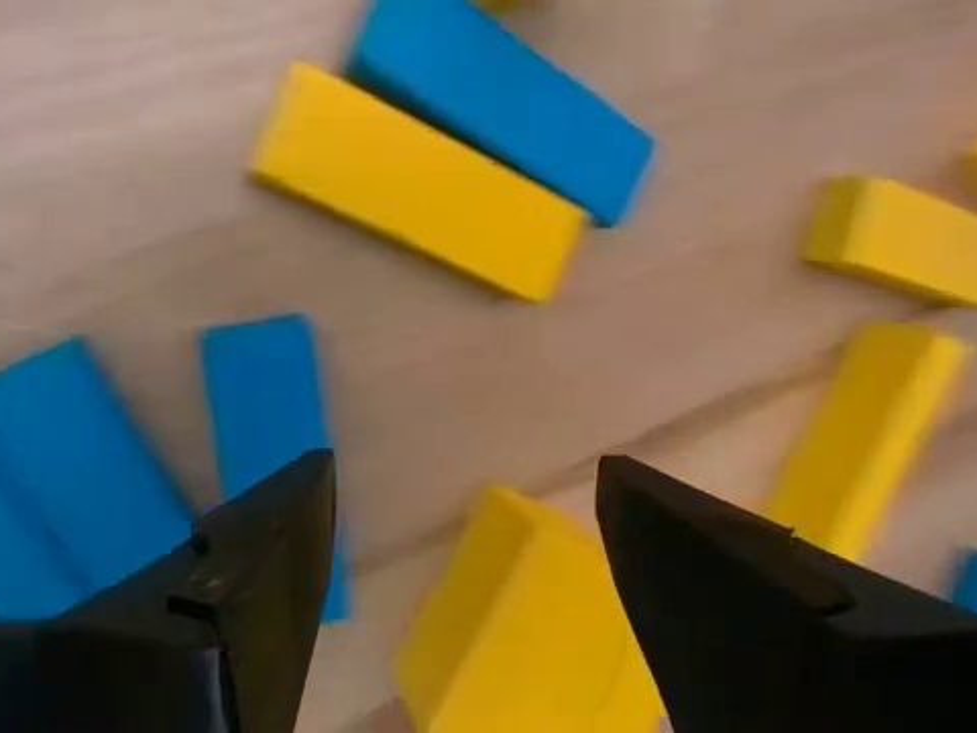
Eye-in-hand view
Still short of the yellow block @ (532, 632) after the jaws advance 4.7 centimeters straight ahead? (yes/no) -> No
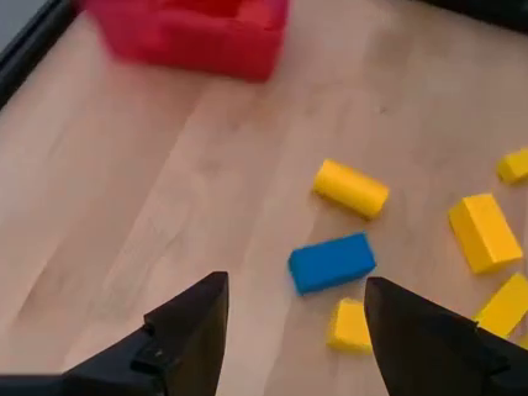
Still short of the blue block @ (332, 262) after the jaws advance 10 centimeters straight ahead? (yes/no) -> Yes
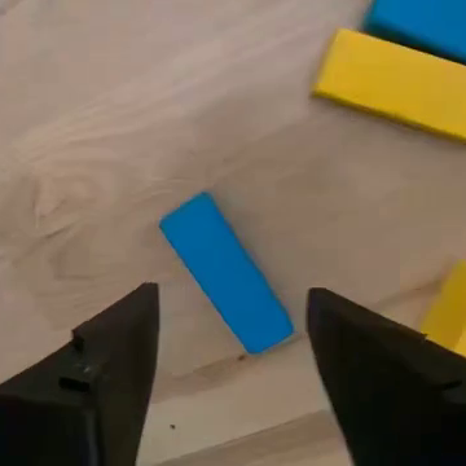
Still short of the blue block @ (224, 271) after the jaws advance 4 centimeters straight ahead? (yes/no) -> Yes
